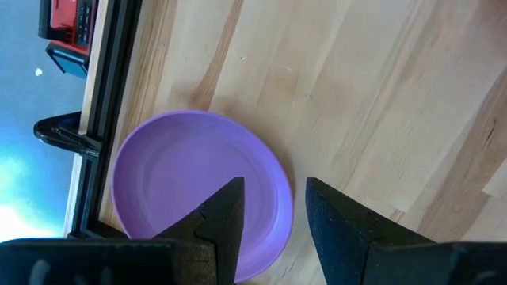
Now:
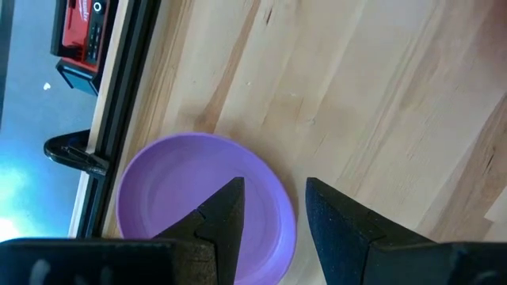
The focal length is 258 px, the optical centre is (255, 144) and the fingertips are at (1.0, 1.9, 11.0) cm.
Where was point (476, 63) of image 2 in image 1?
[479, 32]
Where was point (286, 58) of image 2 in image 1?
[281, 31]
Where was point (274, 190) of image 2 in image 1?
[271, 169]
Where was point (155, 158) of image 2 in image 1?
[149, 137]
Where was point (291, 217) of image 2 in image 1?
[288, 197]
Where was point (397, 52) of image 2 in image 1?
[397, 22]
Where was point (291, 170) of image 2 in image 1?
[289, 148]
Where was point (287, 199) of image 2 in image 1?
[284, 179]
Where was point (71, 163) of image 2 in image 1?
[63, 145]
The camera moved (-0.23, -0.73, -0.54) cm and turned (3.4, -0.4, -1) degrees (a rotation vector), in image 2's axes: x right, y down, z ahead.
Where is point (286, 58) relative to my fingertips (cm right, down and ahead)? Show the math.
Same point in image 1: (281, 31)
Lens distortion: small
Corrected for the turn = (281, 31) rotated by (-3.4, 0.4, 1) degrees = (284, 49)
Disparity in y = 49 - 58 = -9 px, too small to triangulate
Depth by eye: about 24.2 cm
Right of the camera = (x - centre x) * depth / focal length = (286 - 255) * 24.2 / 258 = 2.9 cm
Down from the camera = (y - centre y) * depth / focal length = (58 - 144) * 24.2 / 258 = -8.1 cm
From the fingertips = (right, down, depth) - fingertips = (2.9, -8.1, 24.2) - (1.0, 1.9, 11.0) = (1.9, -10.0, 13.2) cm
Between the fingers? no
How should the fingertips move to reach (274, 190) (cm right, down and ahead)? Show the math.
Same point in image 1: (271, 169)
Lens distortion: small
Corrected for the turn = (271, 169) rotated by (-3.4, 0.4, 1) degrees = (272, 185)
Disparity in y = 185 - 190 = -5 px, too small to triangulate
Depth by eye: about 26.0 cm
Right of the camera = (x - centre x) * depth / focal length = (274 - 255) * 26.0 / 258 = 1.9 cm
Down from the camera = (y - centre y) * depth / focal length = (190 - 144) * 26.0 / 258 = 4.6 cm
From the fingertips = (right, down, depth) - fingertips = (1.9, 4.6, 26.0) - (1.0, 1.9, 11.0) = (0.9, 2.7, 15.0) cm
Between the fingers? no
